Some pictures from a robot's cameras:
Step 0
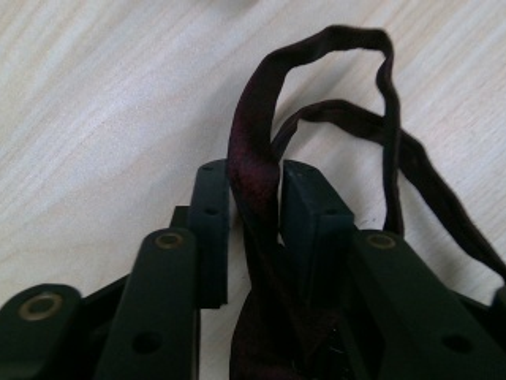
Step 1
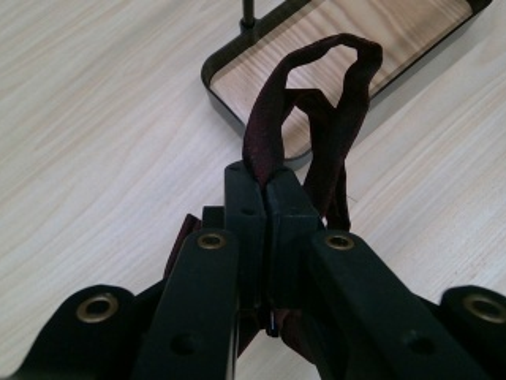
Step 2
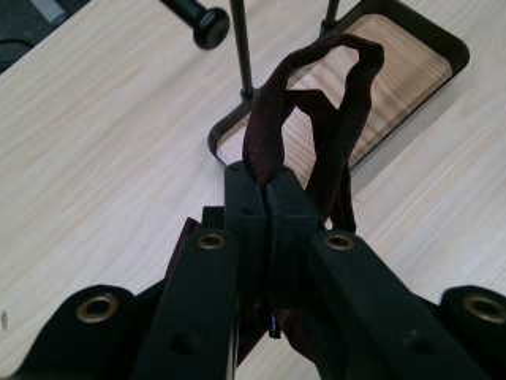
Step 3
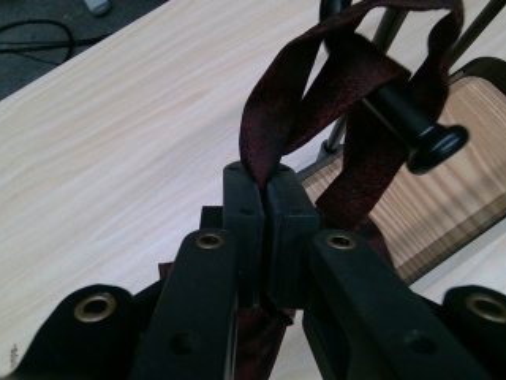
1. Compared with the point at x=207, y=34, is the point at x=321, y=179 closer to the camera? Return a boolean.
True
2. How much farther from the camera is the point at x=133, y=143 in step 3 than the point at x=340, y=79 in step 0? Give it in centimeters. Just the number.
17.3
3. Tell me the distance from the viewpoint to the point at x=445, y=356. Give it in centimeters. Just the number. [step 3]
5.0
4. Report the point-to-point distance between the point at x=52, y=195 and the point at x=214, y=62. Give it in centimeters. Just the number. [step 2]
19.4
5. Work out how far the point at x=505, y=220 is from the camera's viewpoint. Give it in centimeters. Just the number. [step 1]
23.5
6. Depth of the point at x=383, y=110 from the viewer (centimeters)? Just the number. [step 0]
11.7
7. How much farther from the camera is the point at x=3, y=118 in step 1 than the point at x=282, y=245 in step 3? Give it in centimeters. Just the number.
18.2
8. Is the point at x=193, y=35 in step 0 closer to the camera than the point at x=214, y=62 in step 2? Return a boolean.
True
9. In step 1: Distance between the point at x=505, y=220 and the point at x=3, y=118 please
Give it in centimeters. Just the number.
38.2
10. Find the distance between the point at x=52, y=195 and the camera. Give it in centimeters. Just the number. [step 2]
29.7
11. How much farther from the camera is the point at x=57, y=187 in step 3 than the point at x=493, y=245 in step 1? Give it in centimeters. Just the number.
4.7
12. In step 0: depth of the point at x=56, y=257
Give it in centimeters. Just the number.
11.7
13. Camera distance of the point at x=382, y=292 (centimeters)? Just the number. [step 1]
6.3
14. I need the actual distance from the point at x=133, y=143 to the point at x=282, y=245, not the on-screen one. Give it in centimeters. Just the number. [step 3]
23.7
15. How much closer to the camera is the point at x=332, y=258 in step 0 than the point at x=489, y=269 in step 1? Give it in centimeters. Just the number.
14.7
